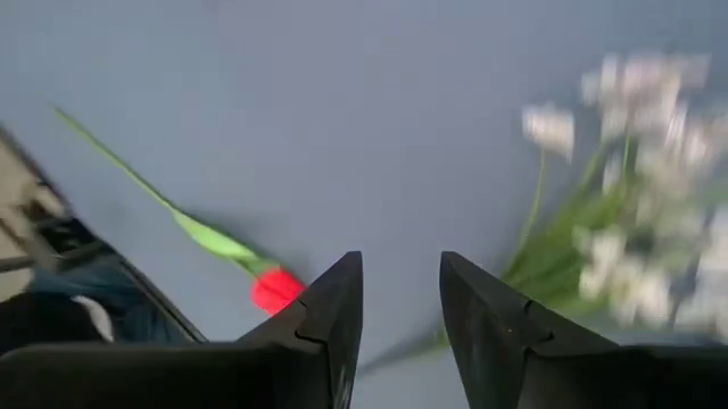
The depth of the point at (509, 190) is 239 mm.
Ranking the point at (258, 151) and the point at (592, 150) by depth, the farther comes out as the point at (258, 151).
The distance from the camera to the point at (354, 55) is 251 mm.
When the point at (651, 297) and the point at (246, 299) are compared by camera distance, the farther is the point at (246, 299).
